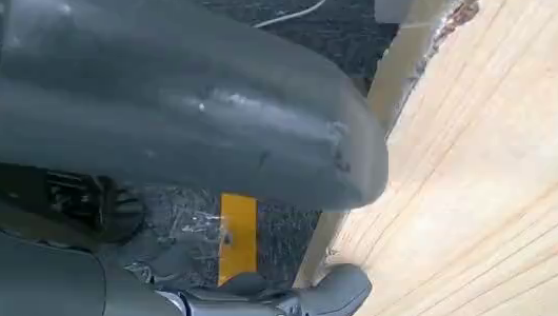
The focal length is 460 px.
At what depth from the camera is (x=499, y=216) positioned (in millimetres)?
128

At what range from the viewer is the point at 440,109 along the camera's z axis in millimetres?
88

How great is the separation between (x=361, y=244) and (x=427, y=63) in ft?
0.246

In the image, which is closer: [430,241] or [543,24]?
[543,24]

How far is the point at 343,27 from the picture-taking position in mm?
997

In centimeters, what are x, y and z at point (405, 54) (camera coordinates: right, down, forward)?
(2.2, -1.8, 8.4)

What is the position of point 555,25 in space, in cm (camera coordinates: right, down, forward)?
(4.1, -2.0, 7.3)

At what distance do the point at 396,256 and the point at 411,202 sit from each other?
0.038 metres

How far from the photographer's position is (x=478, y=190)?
0.115 metres

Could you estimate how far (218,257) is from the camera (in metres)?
0.720

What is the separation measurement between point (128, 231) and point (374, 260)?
2.005 feet

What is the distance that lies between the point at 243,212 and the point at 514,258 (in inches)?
24.67

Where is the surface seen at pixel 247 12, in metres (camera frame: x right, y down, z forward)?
(-0.067, -0.305, 0.969)

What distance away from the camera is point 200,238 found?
72.8 centimetres

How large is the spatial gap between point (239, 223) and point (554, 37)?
0.699 m

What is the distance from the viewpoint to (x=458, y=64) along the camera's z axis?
7.9 centimetres

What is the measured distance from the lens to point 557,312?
21.8cm

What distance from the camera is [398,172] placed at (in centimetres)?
10.6

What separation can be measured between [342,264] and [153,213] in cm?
62.4
